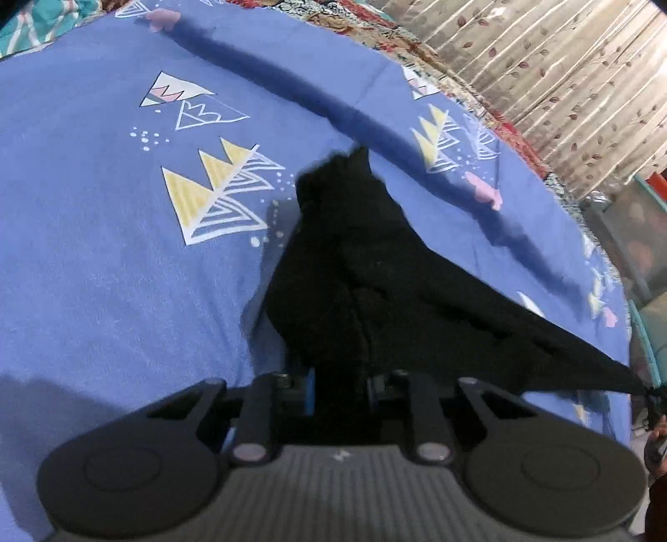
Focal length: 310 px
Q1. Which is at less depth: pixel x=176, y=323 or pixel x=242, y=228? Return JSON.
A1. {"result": "pixel x=176, y=323"}

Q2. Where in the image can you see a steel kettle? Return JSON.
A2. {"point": null}

